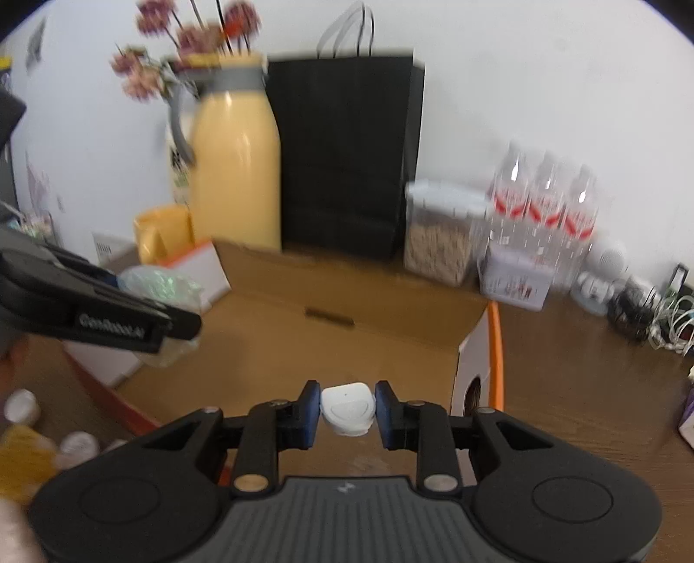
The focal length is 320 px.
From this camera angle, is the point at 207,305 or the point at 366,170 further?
the point at 366,170

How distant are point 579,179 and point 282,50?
0.60 meters

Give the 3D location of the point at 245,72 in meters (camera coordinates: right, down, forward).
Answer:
(-0.135, -0.322, 0.327)

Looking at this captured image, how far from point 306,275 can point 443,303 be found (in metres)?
0.15

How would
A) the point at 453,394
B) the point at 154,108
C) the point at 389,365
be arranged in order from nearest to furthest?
the point at 453,394
the point at 389,365
the point at 154,108

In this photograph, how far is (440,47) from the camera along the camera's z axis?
0.39 metres

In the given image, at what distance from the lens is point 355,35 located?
41.9 centimetres

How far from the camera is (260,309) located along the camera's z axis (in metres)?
0.37

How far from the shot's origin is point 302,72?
406mm

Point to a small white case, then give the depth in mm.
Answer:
[348,409], 132 mm

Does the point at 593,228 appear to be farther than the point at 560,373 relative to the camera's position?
Yes

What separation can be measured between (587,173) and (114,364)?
683mm

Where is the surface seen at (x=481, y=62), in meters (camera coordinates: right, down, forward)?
(0.222, -0.414, 0.378)

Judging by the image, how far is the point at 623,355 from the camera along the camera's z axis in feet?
1.14

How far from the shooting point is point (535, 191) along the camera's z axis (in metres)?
0.43

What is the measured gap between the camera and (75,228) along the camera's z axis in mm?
1087

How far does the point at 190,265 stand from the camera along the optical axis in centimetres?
33.7

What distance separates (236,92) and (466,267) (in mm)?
407
